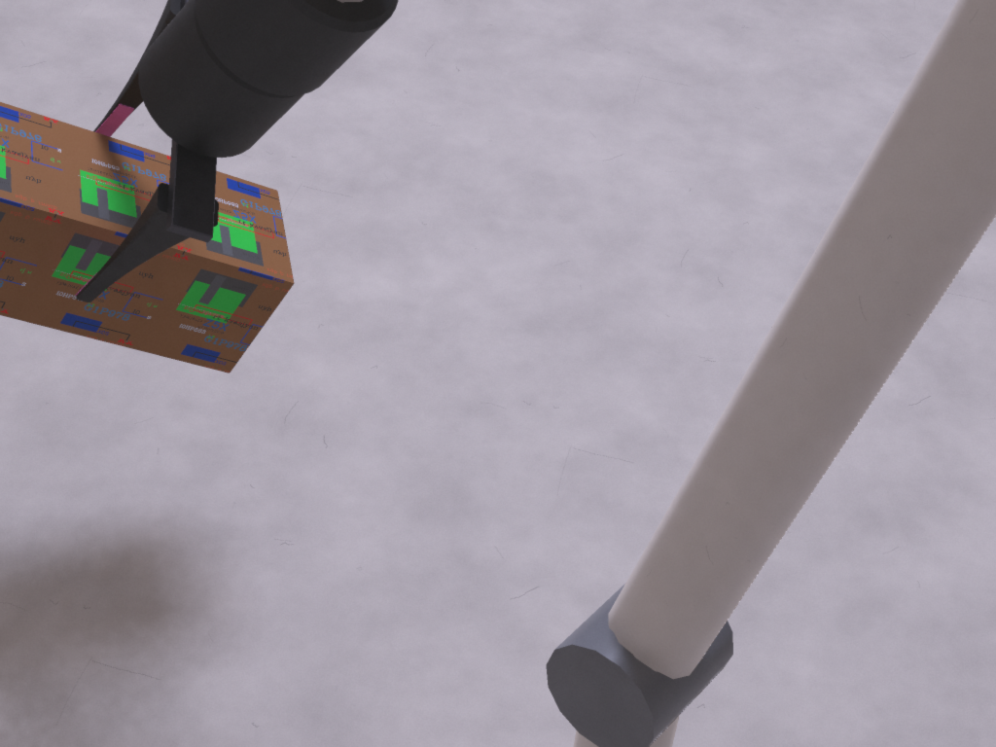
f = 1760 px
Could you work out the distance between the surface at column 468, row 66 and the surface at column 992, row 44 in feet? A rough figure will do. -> 3 feet
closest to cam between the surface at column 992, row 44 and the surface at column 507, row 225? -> the surface at column 992, row 44
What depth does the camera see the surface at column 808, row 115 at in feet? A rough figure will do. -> 5 feet
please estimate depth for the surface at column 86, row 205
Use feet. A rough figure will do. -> 3 feet
